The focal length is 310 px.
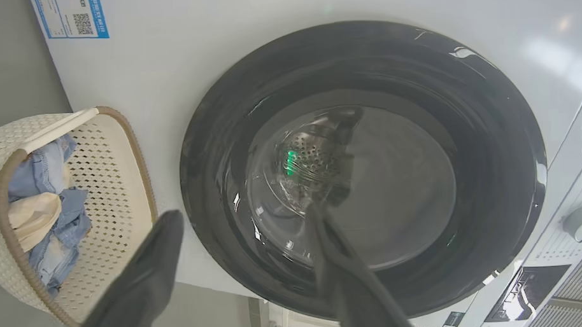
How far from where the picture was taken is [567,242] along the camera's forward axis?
461 mm

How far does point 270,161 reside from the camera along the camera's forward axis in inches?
19.31

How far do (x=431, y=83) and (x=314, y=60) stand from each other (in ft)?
0.40

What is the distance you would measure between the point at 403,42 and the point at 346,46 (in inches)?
2.06

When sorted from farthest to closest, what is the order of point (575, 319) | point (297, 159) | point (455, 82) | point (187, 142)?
point (575, 319) → point (297, 159) → point (187, 142) → point (455, 82)

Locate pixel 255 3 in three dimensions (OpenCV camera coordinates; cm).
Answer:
(-3.9, -17.8, 34.7)

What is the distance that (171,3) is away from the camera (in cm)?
35.5

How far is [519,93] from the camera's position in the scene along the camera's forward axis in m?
0.33

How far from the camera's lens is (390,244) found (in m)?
0.53

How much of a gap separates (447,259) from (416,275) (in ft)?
0.18

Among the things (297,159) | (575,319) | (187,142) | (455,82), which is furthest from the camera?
(575,319)

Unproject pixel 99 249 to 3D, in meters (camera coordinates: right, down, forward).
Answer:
(-0.329, 0.149, 0.510)

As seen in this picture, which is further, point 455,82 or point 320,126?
point 320,126

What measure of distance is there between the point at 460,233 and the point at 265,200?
0.28 meters

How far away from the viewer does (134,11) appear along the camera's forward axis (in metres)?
0.37

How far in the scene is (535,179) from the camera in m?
0.38

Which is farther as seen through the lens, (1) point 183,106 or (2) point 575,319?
(2) point 575,319

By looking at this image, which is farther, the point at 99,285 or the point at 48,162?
the point at 99,285

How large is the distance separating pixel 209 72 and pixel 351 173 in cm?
26.1

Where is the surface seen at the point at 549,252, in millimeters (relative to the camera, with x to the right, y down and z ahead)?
(360, 124, 475)

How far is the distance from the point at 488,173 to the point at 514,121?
0.08 meters

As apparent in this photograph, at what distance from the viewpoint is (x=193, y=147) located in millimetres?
423

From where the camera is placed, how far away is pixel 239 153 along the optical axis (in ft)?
1.43
